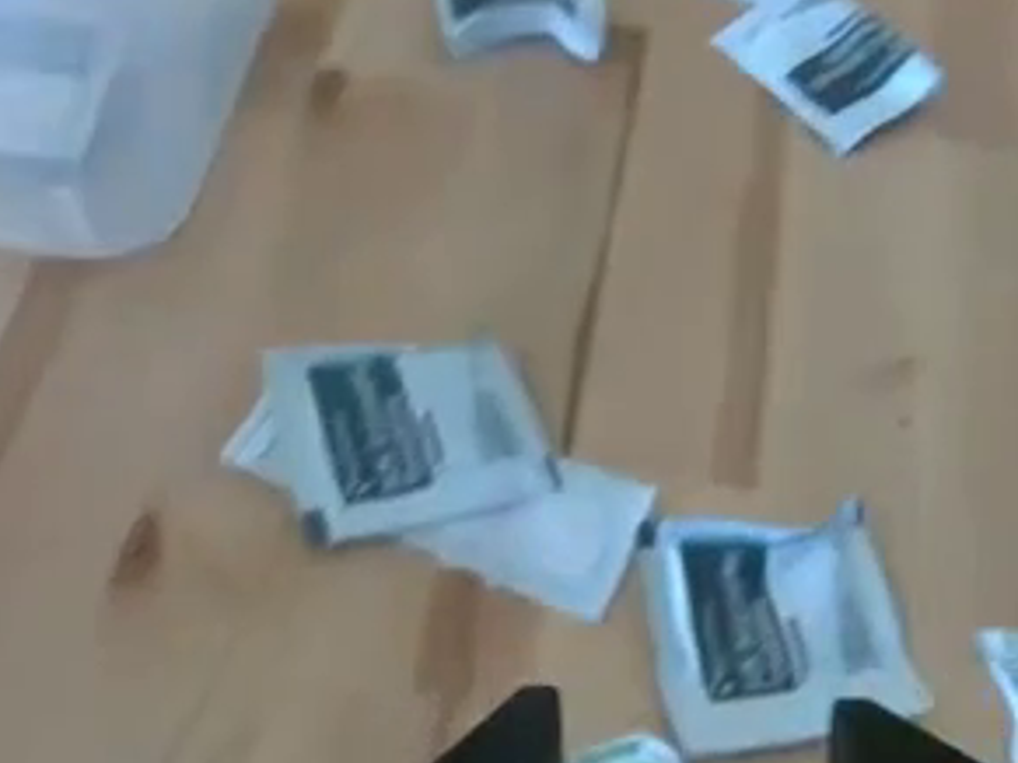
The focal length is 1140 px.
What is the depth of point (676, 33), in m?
0.340
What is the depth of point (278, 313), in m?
0.270
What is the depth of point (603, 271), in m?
0.290
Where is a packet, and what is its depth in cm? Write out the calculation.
Position in the image: (774, 621)
Opposite edges: (655, 644), (893, 604)
Size in the image = sqrt((893 - 655)**2 + (644 - 604)**2) = 241 px
Real size ~ 5.5 cm
Distance from the camera = focal length * real size / size in the image = 1140 * 5.5 / 241 = 26.0 cm
